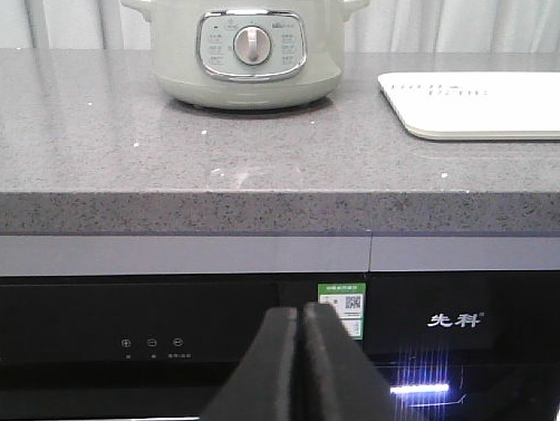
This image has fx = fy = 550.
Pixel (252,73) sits 60.2 centimeters from the camera.
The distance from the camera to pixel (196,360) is 54.9 centimeters.
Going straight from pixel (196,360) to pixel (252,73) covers 30.6 centimeters.
